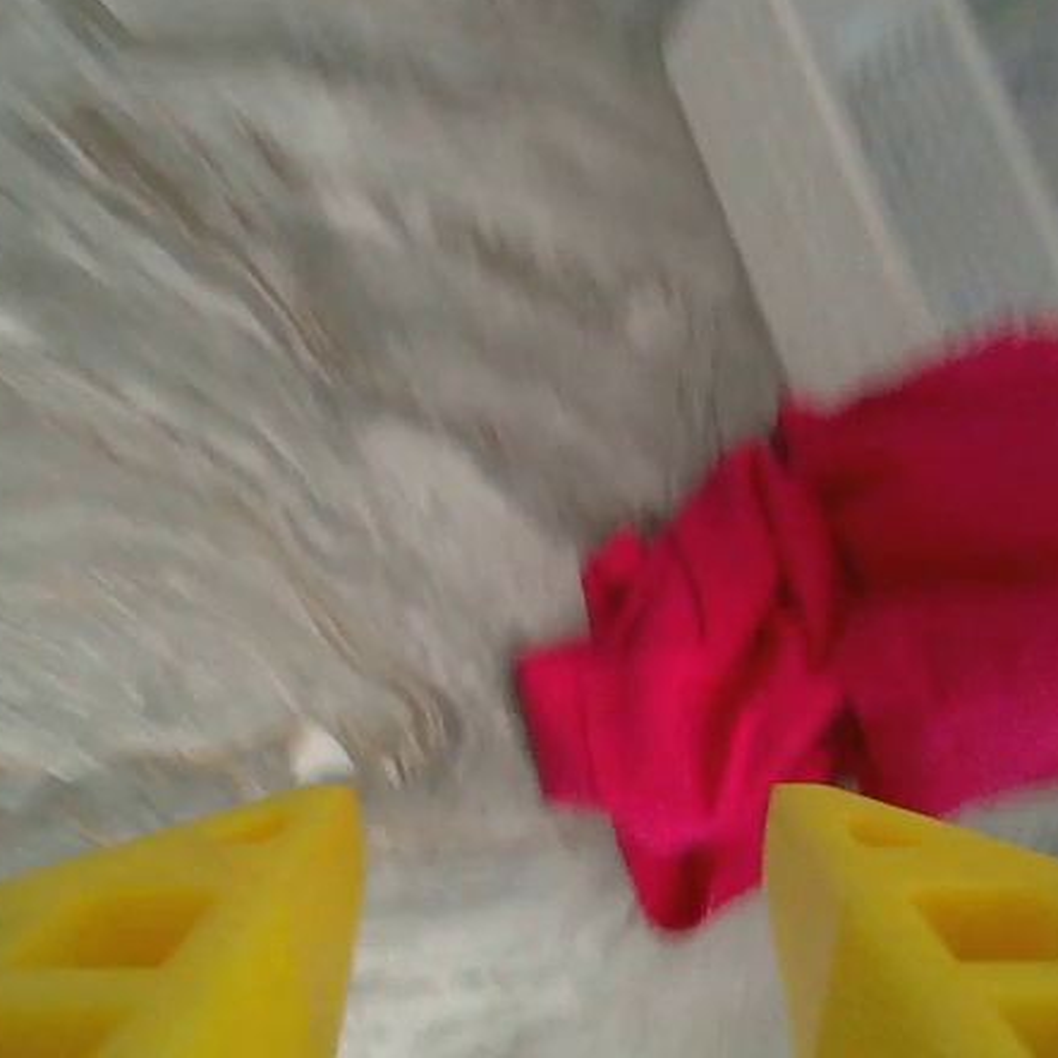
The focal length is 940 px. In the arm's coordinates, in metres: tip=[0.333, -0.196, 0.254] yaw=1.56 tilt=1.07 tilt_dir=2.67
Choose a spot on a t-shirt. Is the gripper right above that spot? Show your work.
T-shirt: pixel (779, 654)
Spot straight below the gripper: (39, 903)
Offset right in the image ~ 0.252 m
Offset up in the image ~ 0.102 m
Image right, in the arm's axes = (cos(yaw), sin(yaw)) = (cos(1.56), sin(1.56)) = (0.011, 1.000)
Image up, in the arm's axes = (-sin(yaw), cos(yaw)) = (-1.000, 0.011)
Move = offset right * image right + offset up * image up = 0.252 * (0.011, 1.000) + 0.102 * (-1.000, 0.011) = (-0.099, 0.253) m
New position = tip + move = (0.333, -0.196) + (-0.099, 0.253) = (0.234, 0.057) m
Length of the move = sqrt((-0.099)**2 + 0.253**2) = 0.272 m
Lined up (within 0.02 m)? 0.272 >= 0.02, so no
